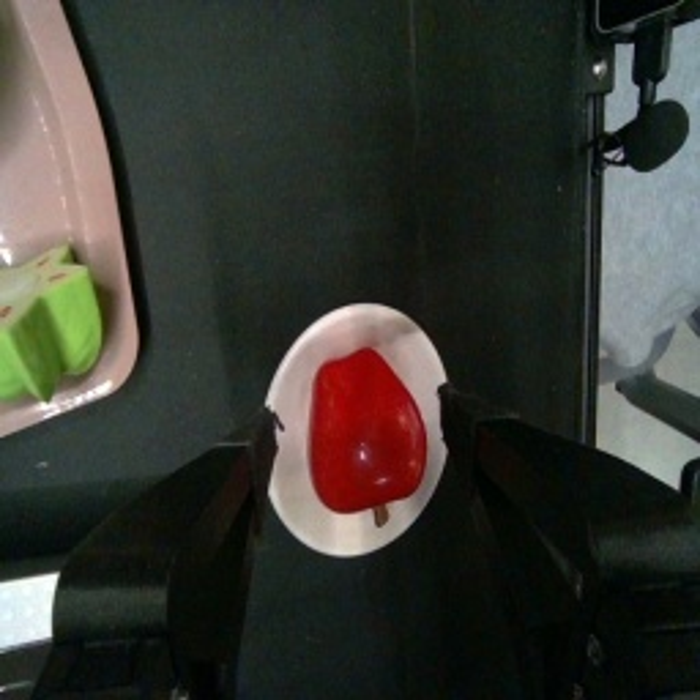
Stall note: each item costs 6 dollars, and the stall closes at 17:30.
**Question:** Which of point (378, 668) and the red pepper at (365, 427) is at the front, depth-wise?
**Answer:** The red pepper at (365, 427)

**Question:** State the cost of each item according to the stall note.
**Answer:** Each item costs 6 dollars.

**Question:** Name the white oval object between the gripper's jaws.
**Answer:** a small dish

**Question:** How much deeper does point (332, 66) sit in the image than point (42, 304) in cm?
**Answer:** Roughly 4.7 cm

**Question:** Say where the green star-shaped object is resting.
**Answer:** The green star-shaped object is on the pink tray.

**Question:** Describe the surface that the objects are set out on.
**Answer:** The objects are set out on a flat black tabletop.

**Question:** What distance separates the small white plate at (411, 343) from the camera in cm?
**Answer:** Roughly 21.1 cm

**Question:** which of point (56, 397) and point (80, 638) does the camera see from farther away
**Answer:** Point (56, 397)

